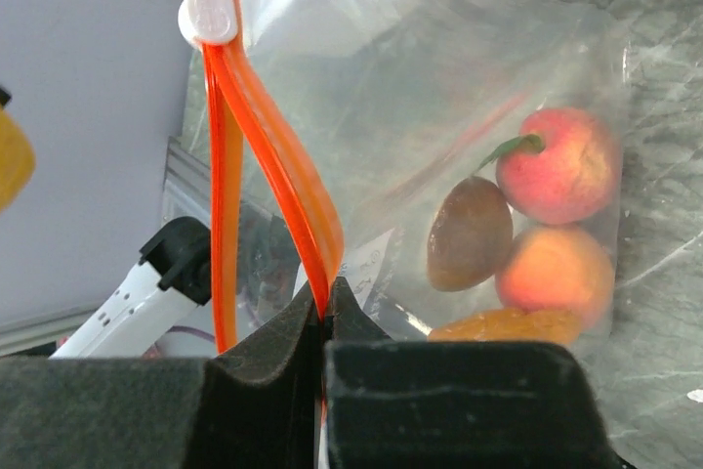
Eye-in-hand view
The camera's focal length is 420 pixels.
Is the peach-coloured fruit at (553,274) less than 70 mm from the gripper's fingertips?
Nope

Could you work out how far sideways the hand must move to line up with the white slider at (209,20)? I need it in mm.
left 31

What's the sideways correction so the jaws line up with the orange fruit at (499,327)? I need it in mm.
right 98

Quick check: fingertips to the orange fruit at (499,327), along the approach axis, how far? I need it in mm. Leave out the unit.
38

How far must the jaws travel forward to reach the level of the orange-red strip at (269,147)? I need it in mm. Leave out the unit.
8

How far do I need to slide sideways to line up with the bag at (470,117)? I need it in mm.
right 108

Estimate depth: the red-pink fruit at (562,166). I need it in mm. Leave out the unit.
255

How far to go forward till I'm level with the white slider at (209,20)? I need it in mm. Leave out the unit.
34

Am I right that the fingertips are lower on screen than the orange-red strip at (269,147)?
Yep

